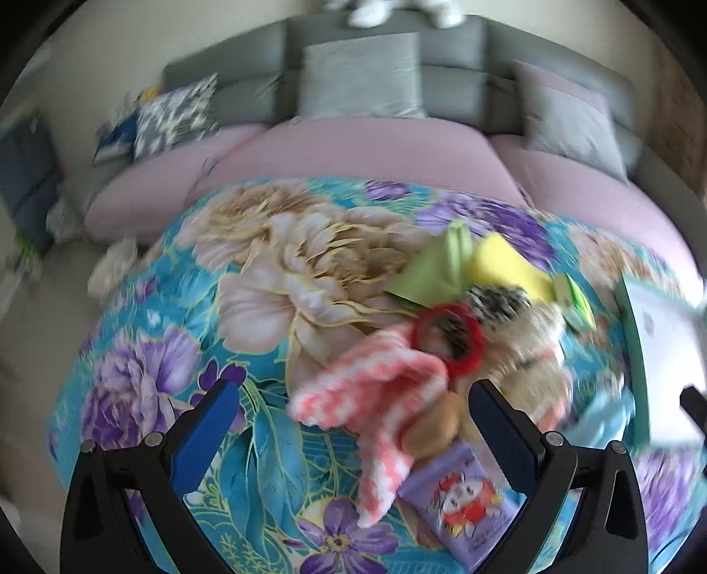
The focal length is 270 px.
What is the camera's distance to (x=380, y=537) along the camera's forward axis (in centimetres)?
13.7

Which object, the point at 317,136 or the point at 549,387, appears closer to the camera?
the point at 549,387

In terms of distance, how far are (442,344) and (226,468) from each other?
0.203 metres

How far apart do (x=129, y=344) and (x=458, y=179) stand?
0.547m

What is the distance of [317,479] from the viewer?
16.7cm

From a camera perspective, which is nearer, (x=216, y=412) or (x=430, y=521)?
(x=216, y=412)

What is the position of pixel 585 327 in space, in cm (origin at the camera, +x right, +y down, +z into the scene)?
(24.2, 2.4, 20.3)

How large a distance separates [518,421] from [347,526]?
15.0cm

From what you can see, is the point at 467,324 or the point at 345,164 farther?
the point at 345,164

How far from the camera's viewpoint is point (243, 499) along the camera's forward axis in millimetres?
155

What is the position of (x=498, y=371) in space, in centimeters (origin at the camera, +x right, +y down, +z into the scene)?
(10.1, 4.7, 16.5)

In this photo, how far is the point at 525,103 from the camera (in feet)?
1.737

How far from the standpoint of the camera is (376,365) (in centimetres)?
16.6

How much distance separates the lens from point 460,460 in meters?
0.158

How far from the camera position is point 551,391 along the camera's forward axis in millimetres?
115

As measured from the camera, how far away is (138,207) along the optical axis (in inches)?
23.79

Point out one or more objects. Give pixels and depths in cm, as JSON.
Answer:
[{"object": "floral blanket", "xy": [185, 366], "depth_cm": 22.6}]

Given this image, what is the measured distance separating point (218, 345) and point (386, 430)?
176 millimetres
